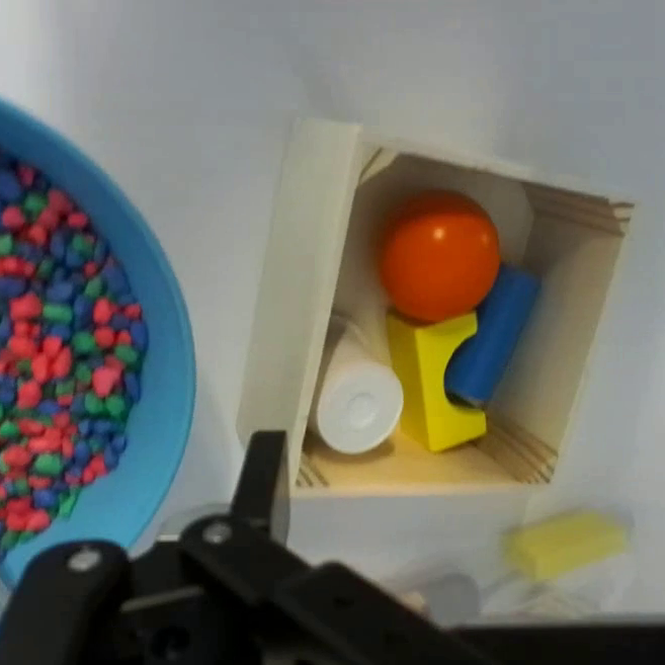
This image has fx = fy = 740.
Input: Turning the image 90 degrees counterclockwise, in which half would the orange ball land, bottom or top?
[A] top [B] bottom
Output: [A]
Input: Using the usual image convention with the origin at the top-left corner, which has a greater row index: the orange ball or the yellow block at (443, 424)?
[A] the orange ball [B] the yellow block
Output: [B]
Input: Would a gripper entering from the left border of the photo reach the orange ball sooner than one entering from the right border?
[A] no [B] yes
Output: [A]
